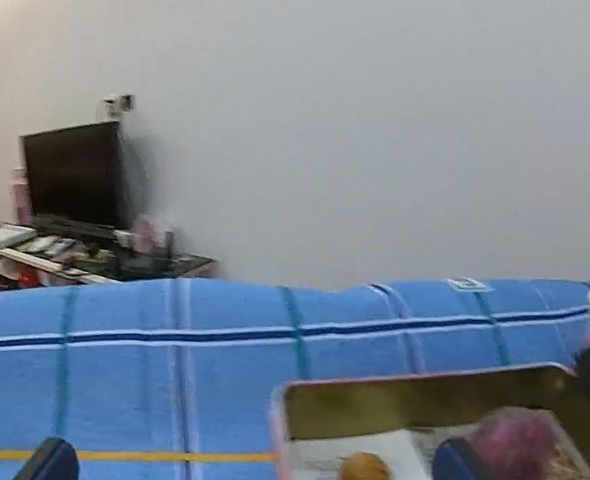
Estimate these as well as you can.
Query: The spot at pixel (388, 219) is how far from the camera? Give it in m. Leave out the unit.
Result: 1.27
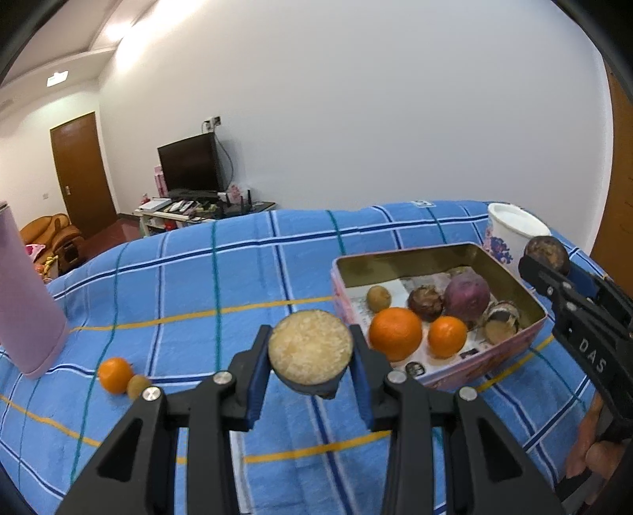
Query: The purple fruit at (467, 293) is how far from the camera? Give it in m. Leave out the unit.
Result: 0.20
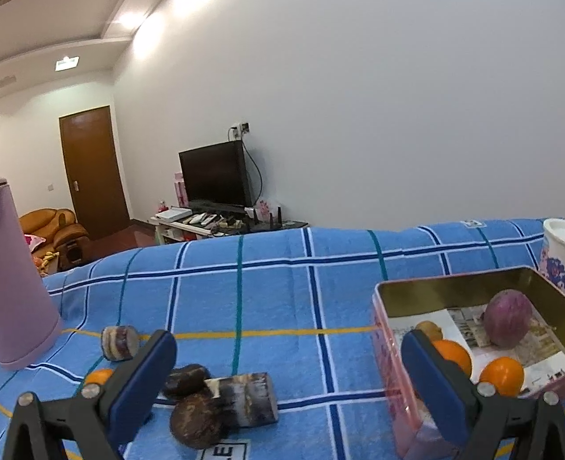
Query: The television at (216, 178) is how far from the camera? Give it in m. Leave out the unit.
Result: 1.90
